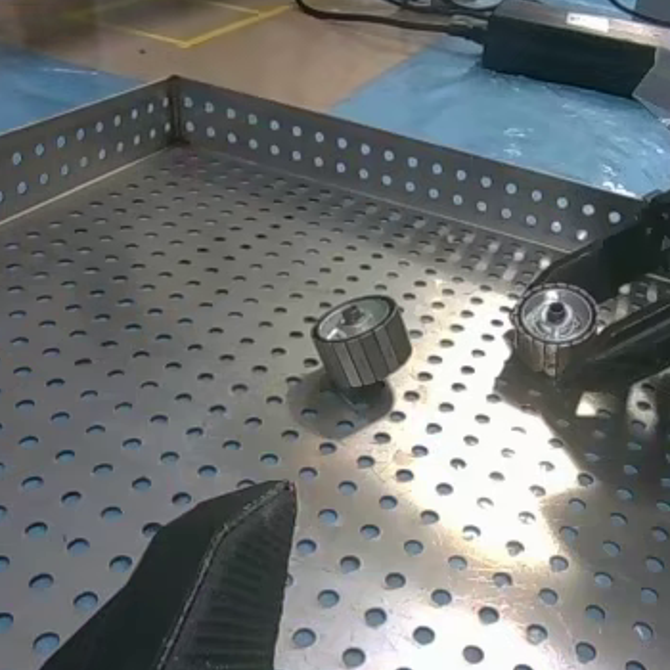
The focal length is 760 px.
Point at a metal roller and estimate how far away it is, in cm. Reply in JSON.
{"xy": [362, 347], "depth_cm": 27.6}
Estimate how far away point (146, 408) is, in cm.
26.8
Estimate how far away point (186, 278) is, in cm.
34.0
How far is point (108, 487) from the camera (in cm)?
23.7
